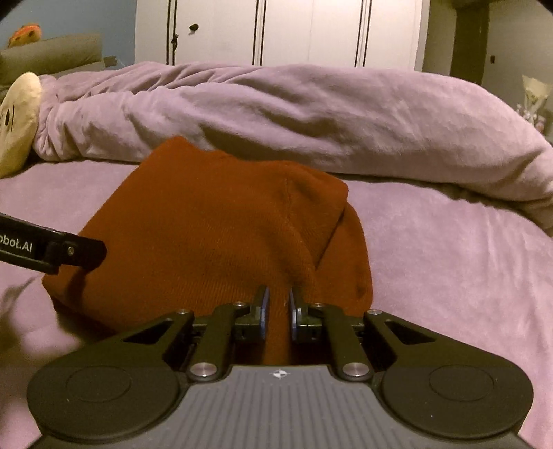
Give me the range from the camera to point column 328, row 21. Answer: 1460 mm
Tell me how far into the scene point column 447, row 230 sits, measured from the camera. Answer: 267 mm
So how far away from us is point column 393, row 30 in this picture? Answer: 1382 mm
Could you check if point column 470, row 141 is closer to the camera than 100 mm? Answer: no
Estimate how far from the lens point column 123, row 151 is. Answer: 387 mm
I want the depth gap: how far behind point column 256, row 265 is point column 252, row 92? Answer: 237 mm
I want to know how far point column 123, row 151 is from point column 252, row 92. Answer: 250 mm
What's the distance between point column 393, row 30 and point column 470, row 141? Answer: 1873 mm
